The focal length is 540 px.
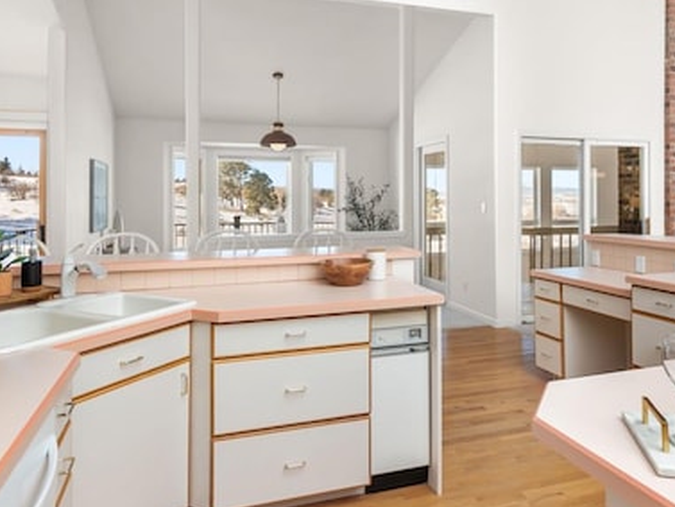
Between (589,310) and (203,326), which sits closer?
(203,326)

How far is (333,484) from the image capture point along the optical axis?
2271mm

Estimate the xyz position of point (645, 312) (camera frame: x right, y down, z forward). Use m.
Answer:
(1.65, 0.31, 2.89)

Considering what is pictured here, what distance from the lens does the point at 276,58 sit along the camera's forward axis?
618 cm

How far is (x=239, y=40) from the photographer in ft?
18.9

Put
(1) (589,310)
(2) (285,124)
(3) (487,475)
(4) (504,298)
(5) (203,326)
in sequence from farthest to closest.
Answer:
1. (2) (285,124)
2. (4) (504,298)
3. (1) (589,310)
4. (3) (487,475)
5. (5) (203,326)

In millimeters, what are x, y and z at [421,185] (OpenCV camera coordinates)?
(1073, -874, 6810)

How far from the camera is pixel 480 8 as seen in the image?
5.07m

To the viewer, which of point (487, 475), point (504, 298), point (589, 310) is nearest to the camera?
point (487, 475)

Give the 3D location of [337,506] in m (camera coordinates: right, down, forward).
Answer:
(0.00, 1.03, 2.33)

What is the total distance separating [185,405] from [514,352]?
3.12 m

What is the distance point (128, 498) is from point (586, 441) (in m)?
1.54

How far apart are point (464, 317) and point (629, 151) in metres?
2.53

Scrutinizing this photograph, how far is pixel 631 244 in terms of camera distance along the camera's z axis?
3827mm

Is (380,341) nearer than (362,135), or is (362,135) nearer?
(380,341)

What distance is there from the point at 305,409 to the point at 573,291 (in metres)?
2.21

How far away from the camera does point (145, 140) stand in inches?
268

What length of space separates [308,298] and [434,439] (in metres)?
0.83

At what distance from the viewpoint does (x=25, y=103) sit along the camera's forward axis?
241 inches

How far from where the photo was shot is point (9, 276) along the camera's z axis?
2.16 m

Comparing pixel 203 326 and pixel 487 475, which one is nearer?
pixel 203 326

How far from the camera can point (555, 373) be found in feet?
12.2

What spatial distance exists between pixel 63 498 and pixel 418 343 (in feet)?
4.55
